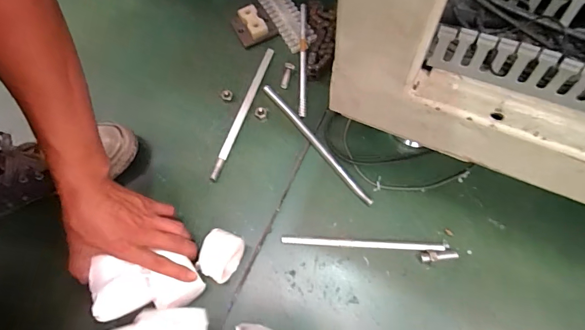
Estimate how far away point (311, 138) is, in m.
0.58
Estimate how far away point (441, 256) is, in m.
0.49
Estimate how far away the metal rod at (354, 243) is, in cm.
51.4
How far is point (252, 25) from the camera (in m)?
0.65
